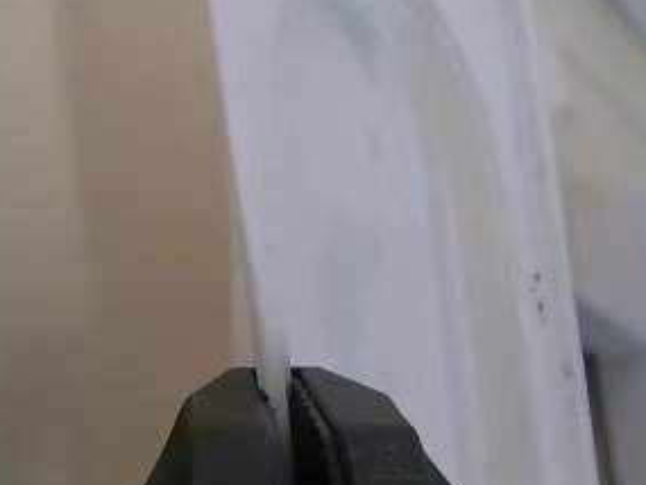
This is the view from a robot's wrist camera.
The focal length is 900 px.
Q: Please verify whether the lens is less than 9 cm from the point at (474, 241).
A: no
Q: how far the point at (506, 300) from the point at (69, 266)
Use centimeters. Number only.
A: 9.2
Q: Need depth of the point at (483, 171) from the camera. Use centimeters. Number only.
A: 18.3
